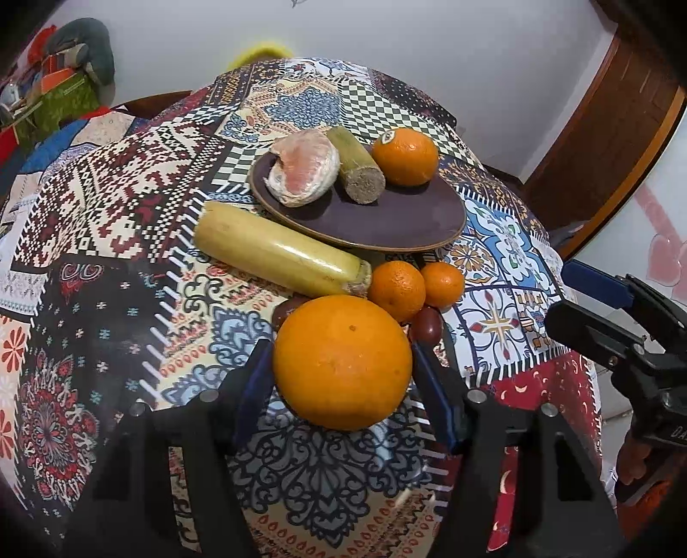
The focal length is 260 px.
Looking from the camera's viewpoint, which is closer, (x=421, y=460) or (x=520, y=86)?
(x=421, y=460)

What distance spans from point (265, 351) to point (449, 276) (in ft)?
0.400

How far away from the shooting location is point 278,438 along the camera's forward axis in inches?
3.95

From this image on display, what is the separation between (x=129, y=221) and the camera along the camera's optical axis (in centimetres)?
13.7

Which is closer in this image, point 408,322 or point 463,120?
point 408,322

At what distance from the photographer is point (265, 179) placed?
0.192m

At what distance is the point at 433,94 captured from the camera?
1219mm

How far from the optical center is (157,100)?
1.698ft

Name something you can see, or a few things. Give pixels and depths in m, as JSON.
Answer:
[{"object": "peeled pomelo", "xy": [303, 170], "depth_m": 0.172}, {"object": "dark purple plate", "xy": [387, 219], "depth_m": 0.212}, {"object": "orange", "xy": [405, 158], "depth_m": 0.220}]

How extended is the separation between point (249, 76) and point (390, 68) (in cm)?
107.9

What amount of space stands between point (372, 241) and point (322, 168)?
63 millimetres

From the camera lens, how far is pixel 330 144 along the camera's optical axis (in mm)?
190

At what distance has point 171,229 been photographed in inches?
5.86

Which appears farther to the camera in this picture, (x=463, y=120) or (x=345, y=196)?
(x=463, y=120)

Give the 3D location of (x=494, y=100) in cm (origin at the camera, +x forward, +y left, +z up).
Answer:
(123.3, -98.9, 115.9)

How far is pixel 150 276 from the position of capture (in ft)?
0.424

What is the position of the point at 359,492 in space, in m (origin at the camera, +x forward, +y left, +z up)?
(0.091, -0.007, -0.098)

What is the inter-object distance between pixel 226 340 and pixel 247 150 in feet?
0.726
